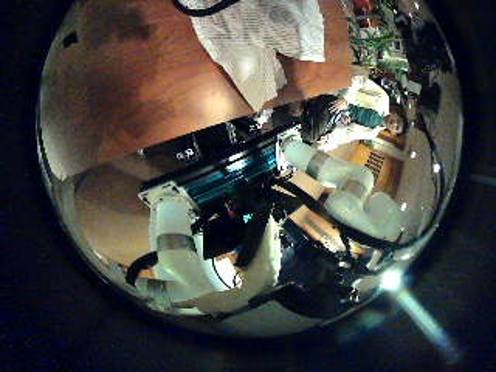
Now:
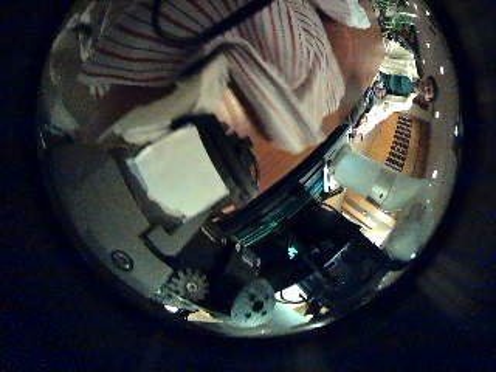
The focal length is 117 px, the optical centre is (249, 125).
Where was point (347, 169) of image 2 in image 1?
[292, 149]
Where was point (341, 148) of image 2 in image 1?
[291, 135]
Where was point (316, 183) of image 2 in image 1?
[271, 156]
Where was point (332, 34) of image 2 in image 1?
[284, 63]
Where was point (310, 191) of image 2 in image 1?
[265, 161]
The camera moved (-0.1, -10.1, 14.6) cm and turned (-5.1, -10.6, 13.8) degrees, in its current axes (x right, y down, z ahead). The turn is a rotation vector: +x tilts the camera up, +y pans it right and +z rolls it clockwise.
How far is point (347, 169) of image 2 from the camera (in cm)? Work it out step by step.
Match in image 1: (292, 149)
Lens distortion: too large to triangulate
Estimated depth ≈ 21.4 cm
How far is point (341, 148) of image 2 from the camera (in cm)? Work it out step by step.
Match in image 1: (291, 135)
Lens distortion: too large to triangulate
Estimated depth ≈ 24.6 cm
